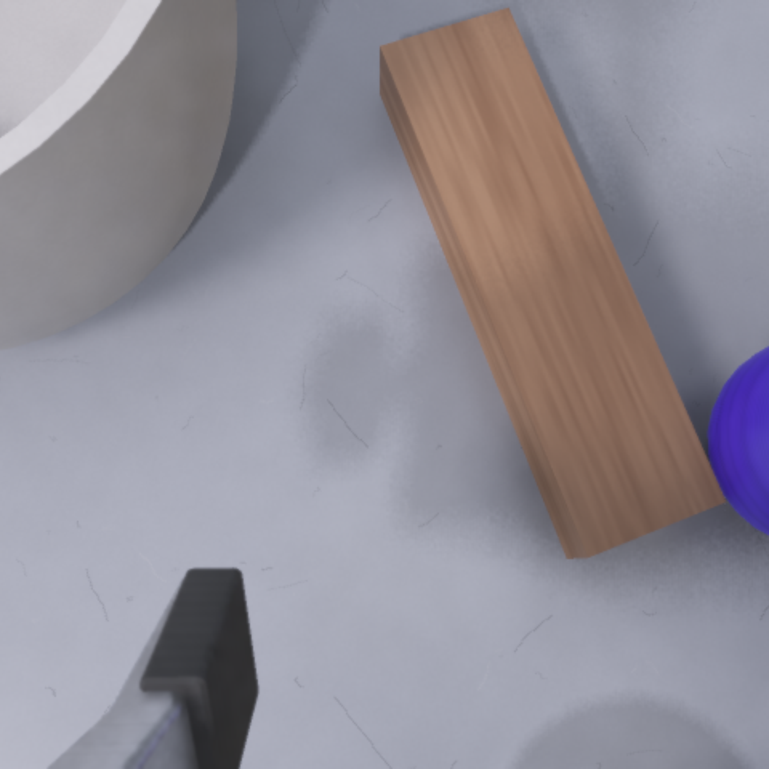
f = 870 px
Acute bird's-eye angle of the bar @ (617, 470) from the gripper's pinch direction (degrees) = 70
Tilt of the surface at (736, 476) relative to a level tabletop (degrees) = 80
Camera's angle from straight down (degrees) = 12
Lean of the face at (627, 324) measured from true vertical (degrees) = 90
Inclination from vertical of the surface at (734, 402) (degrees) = 14
